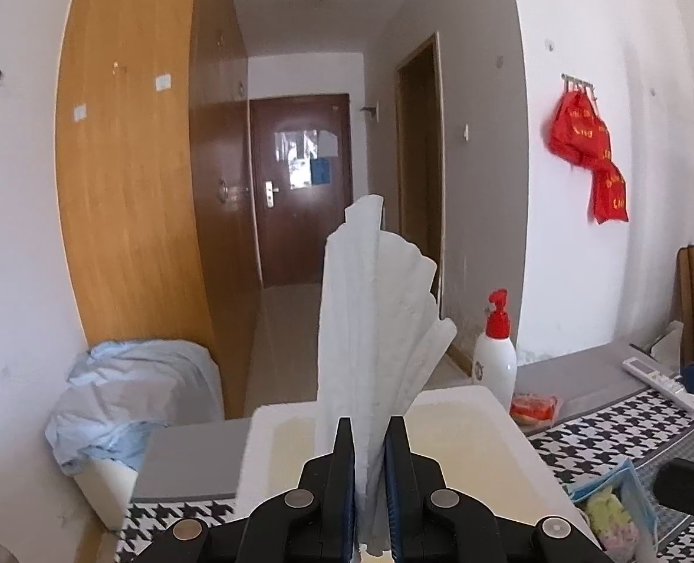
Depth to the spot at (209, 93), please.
The spot at (209, 93) sits about 1.46 meters away.
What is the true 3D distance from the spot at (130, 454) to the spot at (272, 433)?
It's about 0.93 meters.
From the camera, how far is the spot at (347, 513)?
Approximately 0.07 meters.
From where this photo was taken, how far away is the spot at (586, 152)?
I'd estimate 1.19 meters.
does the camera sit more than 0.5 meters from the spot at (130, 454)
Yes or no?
Yes.
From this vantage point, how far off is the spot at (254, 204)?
Close to 3.68 meters.
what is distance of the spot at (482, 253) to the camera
That's 1.73 meters.
